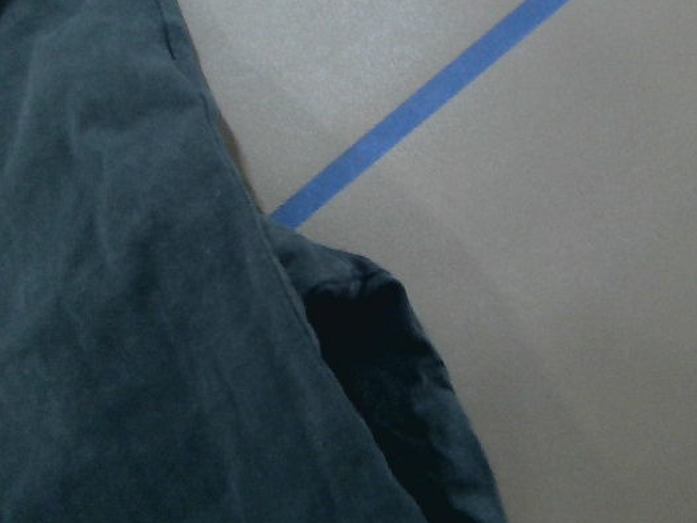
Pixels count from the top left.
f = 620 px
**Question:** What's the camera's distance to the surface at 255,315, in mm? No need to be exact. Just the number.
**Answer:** 183

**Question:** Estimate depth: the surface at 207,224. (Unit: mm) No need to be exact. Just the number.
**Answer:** 187

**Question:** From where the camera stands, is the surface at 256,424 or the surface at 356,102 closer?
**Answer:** surface at 256,424

